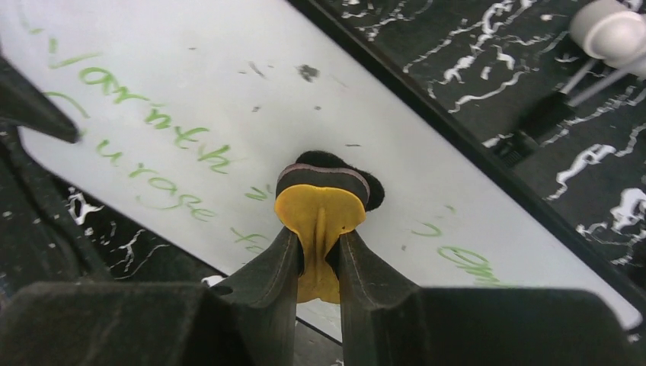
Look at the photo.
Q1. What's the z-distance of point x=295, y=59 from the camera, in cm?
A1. 10.7 cm

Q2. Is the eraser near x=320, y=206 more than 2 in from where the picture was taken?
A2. Yes

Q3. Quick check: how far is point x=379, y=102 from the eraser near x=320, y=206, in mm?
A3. 41 mm

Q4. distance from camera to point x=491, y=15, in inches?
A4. 11.0 in

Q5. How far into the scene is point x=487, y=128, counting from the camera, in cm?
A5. 28.0 cm

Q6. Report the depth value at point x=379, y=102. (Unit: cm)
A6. 10.7 cm

